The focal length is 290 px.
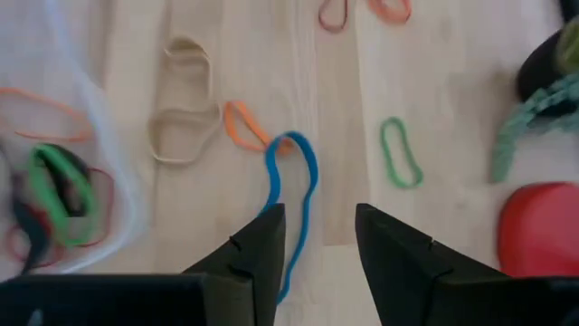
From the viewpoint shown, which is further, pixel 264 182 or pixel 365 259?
pixel 264 182

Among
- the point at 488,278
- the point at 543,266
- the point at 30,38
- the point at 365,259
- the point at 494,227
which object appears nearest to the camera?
the point at 488,278

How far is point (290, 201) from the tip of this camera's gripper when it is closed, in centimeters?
14.2

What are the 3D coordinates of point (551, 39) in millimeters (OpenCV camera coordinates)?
(270, -130, 302)

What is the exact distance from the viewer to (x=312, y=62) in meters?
0.293

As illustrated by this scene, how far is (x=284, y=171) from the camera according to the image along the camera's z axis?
258 millimetres

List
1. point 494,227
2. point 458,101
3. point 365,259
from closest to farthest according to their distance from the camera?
point 365,259 < point 494,227 < point 458,101

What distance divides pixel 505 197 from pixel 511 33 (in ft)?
0.692

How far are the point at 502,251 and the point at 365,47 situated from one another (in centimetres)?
24.7

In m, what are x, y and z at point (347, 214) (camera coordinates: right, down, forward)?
(0.050, 0.044, 0.258)

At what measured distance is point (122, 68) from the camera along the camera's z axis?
0.251 metres

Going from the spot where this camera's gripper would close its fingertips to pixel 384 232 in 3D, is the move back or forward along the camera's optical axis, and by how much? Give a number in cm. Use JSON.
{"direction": "back", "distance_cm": 2.9}

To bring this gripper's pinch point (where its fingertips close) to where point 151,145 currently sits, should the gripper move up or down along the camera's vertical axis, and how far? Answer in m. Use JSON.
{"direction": "up", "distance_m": 0.034}

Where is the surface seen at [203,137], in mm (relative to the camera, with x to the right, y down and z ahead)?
(-76, -23, 253)

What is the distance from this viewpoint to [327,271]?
0.241 metres

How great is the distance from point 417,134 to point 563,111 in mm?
144

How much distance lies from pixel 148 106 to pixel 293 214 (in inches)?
6.06

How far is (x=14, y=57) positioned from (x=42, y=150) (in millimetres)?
97

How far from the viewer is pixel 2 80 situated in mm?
229

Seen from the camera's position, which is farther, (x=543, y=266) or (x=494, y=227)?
(x=494, y=227)

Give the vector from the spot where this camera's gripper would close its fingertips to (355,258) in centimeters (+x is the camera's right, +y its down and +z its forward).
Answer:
(4.4, 6.2, 13.9)

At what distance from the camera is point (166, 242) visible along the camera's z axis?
0.226m

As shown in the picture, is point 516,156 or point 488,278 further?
point 516,156

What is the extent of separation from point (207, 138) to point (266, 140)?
2.01 inches

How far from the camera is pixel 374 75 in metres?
0.305

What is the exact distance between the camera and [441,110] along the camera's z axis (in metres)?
0.313

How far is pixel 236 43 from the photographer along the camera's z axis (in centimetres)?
27.9
